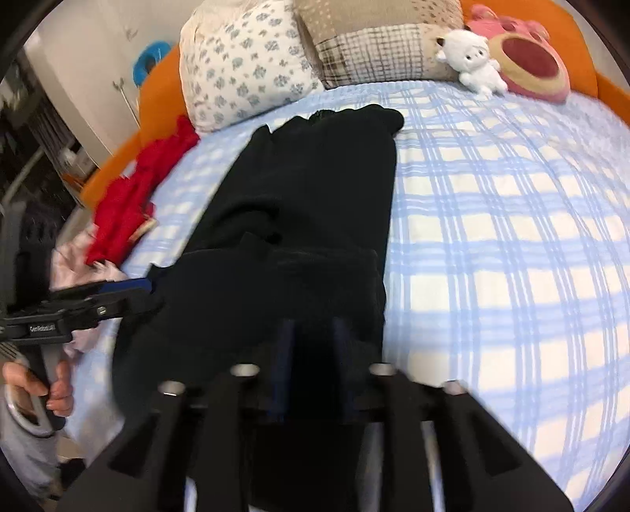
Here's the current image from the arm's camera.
does the camera sit more than 4 inches from the point at x=410, y=253
(yes/no)
yes
does the camera sit more than 12 inches from the point at x=249, y=132
(yes/no)
yes
does the camera sit more than 9 inches from the point at x=474, y=238
(yes/no)
no
does the camera sit more than 5 inches from the point at x=351, y=204
(yes/no)
yes
does the camera sit more than 40 inches from the point at x=223, y=159
(yes/no)
no
does the camera sit more than 40 inches from the point at x=162, y=184
(yes/no)
no
How far is the point at x=474, y=238 located from the point at x=351, y=204? Report lengths in inches.
4 inches
Would the point at x=275, y=404 be more than 1.9 inches from the camera in this shot? (yes/no)
yes
